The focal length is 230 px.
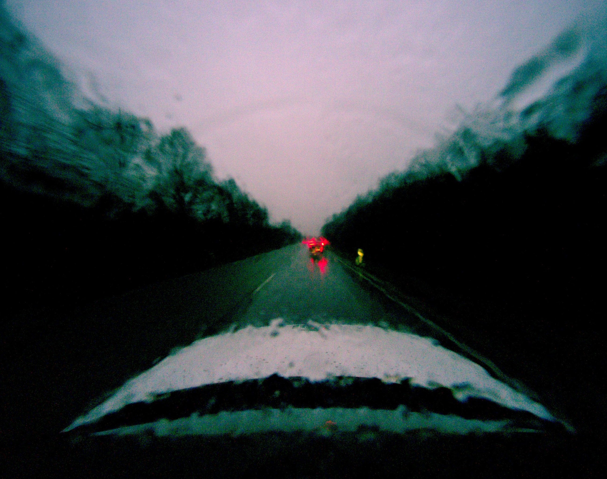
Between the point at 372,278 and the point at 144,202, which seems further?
the point at 144,202

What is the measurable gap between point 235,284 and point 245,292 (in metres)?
1.49

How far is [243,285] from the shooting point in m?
7.91

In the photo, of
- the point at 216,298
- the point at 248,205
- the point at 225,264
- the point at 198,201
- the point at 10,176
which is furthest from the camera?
the point at 248,205

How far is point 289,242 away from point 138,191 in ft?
166

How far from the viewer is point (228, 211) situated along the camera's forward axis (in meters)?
31.0

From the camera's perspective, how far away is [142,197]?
15.6 meters

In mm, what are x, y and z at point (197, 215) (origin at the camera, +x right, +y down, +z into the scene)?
(-10331, -2144, 21353)

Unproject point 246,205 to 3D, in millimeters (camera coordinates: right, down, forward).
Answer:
(-10761, -5808, 40232)

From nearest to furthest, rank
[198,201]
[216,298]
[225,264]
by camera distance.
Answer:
[216,298]
[225,264]
[198,201]

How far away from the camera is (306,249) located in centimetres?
2350

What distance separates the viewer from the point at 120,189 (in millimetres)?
15786

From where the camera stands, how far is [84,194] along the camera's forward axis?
10.8 m

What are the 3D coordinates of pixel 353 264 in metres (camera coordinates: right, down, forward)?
(2.90, 1.63, 14.34)

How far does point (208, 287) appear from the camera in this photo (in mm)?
7547

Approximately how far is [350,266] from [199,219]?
1600cm

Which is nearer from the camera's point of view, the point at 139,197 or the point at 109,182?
the point at 139,197

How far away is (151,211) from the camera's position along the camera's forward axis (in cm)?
1470

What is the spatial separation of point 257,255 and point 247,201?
19410mm

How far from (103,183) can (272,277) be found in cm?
1600

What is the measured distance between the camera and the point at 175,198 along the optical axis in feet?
75.7

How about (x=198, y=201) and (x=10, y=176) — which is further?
(x=198, y=201)

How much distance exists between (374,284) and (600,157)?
1109 cm
